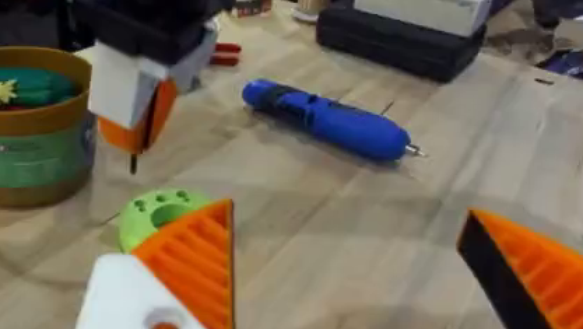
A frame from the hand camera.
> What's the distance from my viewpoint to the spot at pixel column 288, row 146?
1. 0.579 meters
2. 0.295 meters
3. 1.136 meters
1. 0.579 meters
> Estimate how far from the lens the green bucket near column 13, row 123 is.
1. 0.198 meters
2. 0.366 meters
2. 0.366 meters
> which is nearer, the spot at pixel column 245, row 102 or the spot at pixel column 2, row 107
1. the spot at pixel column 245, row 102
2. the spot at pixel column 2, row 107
2. the spot at pixel column 2, row 107
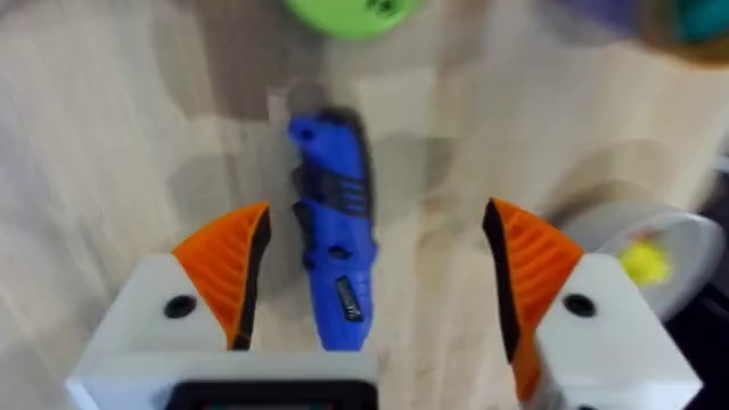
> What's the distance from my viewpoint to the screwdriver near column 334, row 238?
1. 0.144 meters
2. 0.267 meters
2. 0.267 meters
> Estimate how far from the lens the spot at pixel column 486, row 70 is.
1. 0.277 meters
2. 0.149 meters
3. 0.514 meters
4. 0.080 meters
1. 0.277 meters
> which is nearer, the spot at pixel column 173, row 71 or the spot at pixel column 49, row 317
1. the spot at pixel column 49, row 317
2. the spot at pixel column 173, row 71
2. the spot at pixel column 173, row 71
